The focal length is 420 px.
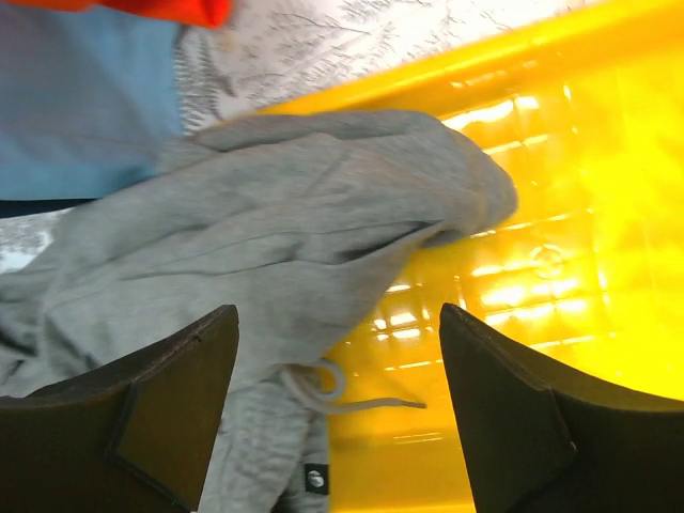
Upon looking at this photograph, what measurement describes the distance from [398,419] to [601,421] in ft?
0.836

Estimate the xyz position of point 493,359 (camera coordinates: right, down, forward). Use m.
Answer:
(0.035, 0.023, 0.098)

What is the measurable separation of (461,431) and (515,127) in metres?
0.194

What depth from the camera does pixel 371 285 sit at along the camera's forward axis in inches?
7.11

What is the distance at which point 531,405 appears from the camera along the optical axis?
7.8 centimetres

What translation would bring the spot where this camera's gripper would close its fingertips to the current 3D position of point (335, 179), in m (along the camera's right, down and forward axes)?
(-0.002, -0.052, 0.020)

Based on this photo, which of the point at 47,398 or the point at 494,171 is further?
the point at 494,171

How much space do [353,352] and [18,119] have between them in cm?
23.0

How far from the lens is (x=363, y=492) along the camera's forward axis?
0.851 ft

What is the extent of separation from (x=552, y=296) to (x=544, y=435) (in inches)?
8.34

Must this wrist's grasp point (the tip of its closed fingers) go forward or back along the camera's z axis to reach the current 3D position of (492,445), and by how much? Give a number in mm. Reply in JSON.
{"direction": "back", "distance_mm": 51}

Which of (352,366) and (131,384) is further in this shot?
(352,366)

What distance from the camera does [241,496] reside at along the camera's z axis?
222 millimetres

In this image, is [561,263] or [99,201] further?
[561,263]

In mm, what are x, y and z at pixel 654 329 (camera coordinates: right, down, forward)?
(190, 42, 252)

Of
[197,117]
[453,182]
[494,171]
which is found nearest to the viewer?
[453,182]

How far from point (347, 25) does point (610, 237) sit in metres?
0.209

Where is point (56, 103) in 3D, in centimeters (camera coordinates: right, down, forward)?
(-15.2, -8.4, 22.1)

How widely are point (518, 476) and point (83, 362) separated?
289mm

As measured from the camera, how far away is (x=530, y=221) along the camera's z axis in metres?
0.258

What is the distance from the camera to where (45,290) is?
0.326 metres

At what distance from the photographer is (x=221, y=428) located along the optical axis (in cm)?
23.0

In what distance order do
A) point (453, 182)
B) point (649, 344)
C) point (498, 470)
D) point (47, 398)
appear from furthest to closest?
point (649, 344)
point (453, 182)
point (498, 470)
point (47, 398)

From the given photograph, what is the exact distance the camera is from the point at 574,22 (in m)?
0.188

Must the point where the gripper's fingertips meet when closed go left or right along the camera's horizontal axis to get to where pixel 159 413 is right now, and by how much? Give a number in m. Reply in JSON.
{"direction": "left", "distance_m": 0.037}

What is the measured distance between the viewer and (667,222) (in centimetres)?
24.2

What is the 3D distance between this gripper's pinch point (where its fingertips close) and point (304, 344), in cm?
5.4
